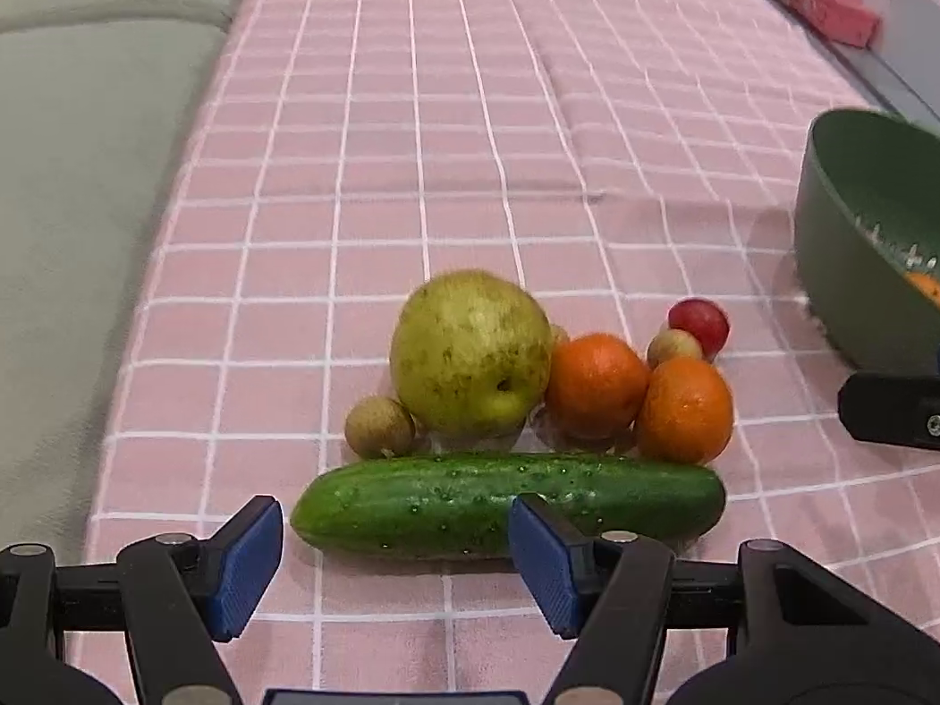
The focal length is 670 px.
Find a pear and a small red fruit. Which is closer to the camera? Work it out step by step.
Pear: at (473, 340), depth: about 23.1 cm
Small red fruit: at (697, 316), depth: about 29.0 cm
Comparison: 23.1 < 29.0
Closer to the camera: pear
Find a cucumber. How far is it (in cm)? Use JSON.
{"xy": [414, 505], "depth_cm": 21.9}
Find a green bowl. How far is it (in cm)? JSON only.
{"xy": [891, 195], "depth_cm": 34.3}
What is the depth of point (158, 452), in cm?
27.1
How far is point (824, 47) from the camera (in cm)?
155.8
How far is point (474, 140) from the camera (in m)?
0.409
